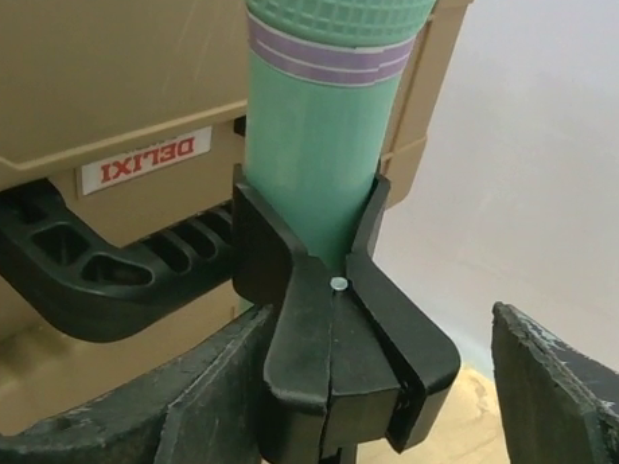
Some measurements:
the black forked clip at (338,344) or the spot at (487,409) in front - the black forked clip at (338,344)
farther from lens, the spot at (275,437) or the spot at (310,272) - the spot at (310,272)
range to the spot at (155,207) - 9 inches
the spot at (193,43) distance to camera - 8 inches
